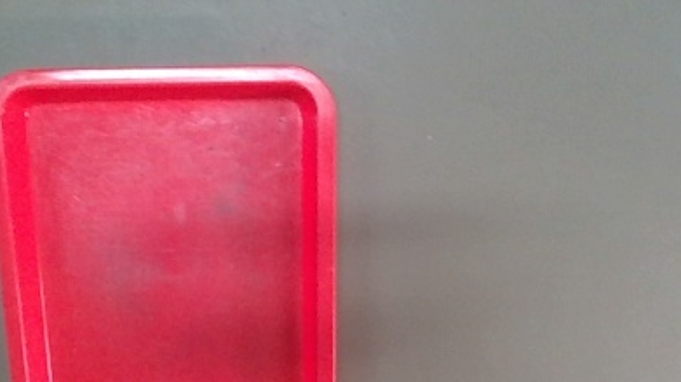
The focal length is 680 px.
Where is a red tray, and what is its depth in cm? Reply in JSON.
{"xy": [161, 271], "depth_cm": 55.9}
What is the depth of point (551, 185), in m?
0.557
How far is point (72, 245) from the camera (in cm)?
55.1
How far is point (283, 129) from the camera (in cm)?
53.7
